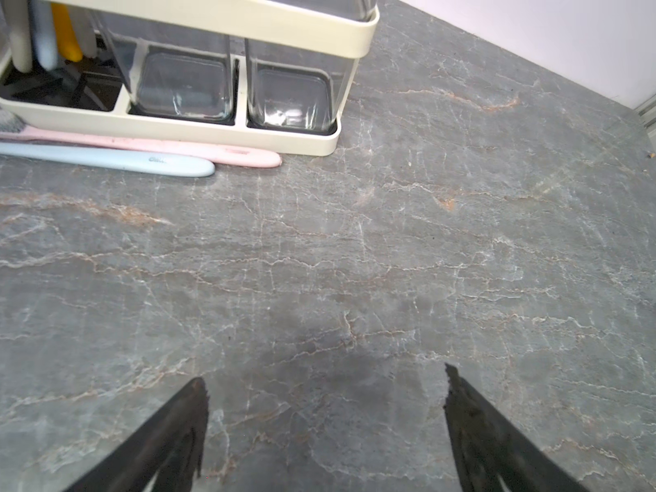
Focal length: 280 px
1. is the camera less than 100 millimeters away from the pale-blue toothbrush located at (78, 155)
No.
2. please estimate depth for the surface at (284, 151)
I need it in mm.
221 millimeters.
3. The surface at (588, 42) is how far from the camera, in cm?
38.0 centimeters.
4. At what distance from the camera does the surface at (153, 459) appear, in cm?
6.7 centimeters.
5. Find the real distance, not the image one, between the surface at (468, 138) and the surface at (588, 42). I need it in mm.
281 millimeters.
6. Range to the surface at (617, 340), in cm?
23.1 centimeters.
